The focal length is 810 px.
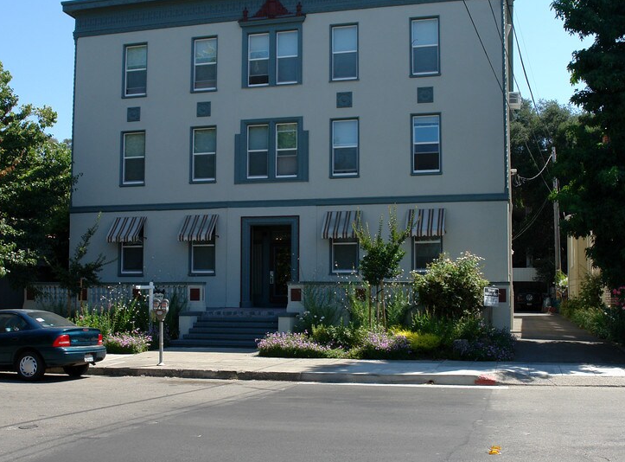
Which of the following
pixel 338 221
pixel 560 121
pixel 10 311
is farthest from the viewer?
pixel 560 121

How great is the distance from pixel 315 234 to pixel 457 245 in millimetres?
4138

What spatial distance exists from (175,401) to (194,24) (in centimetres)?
1606

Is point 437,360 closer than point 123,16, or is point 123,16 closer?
point 437,360

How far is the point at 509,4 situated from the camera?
2491 centimetres

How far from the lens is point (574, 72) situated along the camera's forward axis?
18988 millimetres

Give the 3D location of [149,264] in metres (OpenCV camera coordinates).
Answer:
(-5.13, 1.05, 25.31)

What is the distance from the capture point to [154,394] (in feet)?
44.0

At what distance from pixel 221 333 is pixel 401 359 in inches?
236

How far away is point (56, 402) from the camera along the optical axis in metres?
12.1

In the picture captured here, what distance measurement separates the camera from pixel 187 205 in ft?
82.4

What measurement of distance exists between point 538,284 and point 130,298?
39.1 meters

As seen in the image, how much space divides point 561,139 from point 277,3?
26255mm

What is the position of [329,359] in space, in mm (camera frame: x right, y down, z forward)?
(384, 2873, 18158)

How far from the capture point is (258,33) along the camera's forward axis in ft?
82.0

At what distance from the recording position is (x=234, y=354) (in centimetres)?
1967

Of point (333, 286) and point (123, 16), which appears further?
point (123, 16)

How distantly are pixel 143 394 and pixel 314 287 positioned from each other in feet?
30.0

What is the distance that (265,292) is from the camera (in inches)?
985

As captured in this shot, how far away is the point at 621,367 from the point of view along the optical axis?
54.3ft

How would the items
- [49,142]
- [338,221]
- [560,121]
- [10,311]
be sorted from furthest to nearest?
[560,121]
[49,142]
[338,221]
[10,311]

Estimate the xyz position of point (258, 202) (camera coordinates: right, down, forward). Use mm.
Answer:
(-1666, -885, 24585)

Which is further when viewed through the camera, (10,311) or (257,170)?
(257,170)
